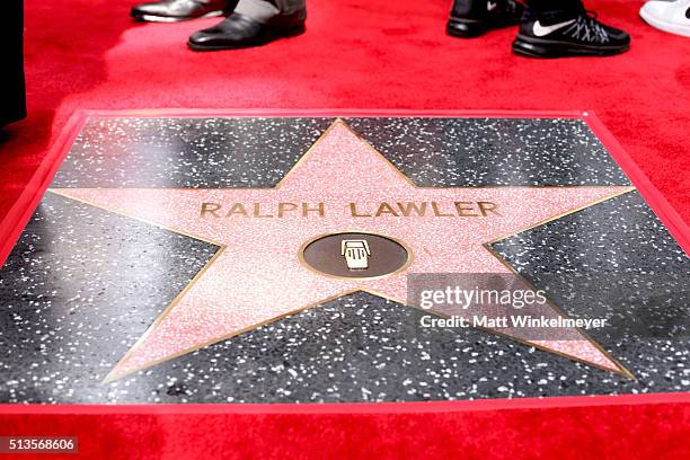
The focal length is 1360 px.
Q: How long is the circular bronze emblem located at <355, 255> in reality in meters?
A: 0.16 m
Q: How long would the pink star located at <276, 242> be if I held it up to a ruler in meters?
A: 0.84 m
